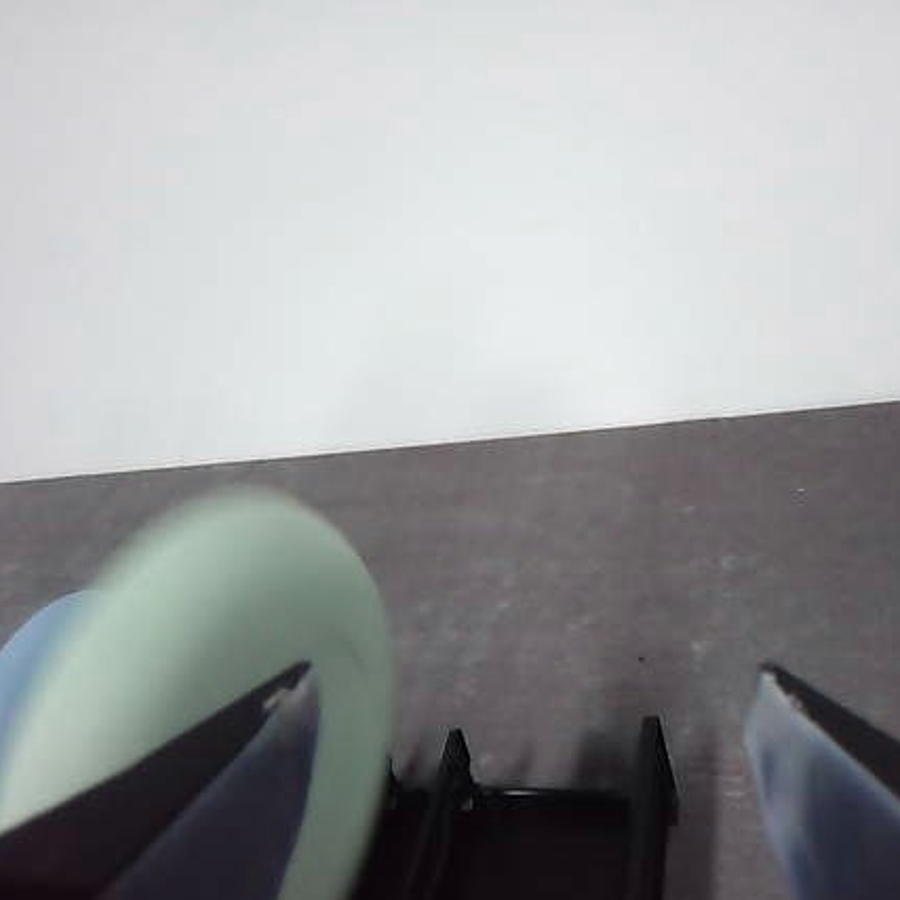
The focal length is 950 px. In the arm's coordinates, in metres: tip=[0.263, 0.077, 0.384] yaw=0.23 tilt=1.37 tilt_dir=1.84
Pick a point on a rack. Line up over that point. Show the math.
Rack: at (542, 846)
Where the gripper would land: below the image
Gap right in the image ≈ -0.057 m
Gap up in the image ≈ 0.248 m
Image right, in the arm's axes = (cos(yaw), sin(yaw)) = (cos(0.23), sin(0.23)) = (0.974, 0.228)
Image up, in the arm's axes = (-sin(yaw), cos(yaw)) = (-0.228, 0.974)
Move = gap right · image right + gap up · image up = -0.057 · (0.974, 0.228) + 0.248 · (-0.228, 0.974) = (-0.112, 0.229) m
New position = tip + move = (0.263, 0.077) + (-0.112, 0.229) = (0.151, 0.306) m
Distance to move = √((-0.112)² + 0.229²) = 0.255 m
Lined up already (within 0.02 m)? 0.255 ≥ 0.02, so no
